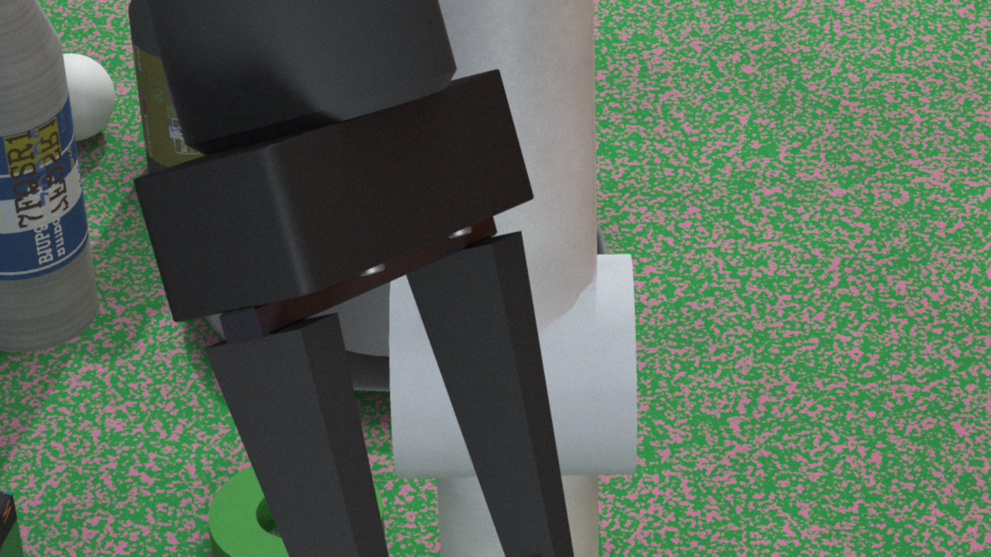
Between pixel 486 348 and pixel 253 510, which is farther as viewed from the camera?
pixel 253 510

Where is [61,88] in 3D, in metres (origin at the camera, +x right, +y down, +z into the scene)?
(-0.184, -0.080, 1.169)

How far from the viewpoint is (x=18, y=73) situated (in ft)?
3.755

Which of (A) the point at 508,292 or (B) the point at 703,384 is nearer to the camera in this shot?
(A) the point at 508,292

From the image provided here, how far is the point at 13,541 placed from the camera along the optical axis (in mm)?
1103

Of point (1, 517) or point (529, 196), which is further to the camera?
point (1, 517)

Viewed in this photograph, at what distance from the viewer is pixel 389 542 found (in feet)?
3.672

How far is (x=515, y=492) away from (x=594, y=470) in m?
0.355

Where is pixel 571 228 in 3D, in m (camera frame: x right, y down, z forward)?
(0.025, -0.016, 0.899)

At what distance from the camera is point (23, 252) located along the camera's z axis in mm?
1193

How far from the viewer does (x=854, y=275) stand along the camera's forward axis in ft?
4.113

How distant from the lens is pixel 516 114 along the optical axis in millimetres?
877

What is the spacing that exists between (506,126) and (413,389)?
0.343m

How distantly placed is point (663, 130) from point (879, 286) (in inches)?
6.25

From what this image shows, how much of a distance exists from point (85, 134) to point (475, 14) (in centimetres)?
51.5

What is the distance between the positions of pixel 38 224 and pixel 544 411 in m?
0.645

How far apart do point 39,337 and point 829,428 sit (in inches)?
13.75

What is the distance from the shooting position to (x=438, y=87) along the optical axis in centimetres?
53.4

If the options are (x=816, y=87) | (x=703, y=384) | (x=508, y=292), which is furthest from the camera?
(x=816, y=87)

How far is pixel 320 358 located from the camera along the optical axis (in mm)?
510

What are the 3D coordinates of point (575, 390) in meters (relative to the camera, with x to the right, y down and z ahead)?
(0.026, 0.037, 0.904)

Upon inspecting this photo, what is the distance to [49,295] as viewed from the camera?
1.211m

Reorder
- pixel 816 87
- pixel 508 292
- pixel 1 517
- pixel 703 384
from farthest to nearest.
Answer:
1. pixel 816 87
2. pixel 703 384
3. pixel 1 517
4. pixel 508 292
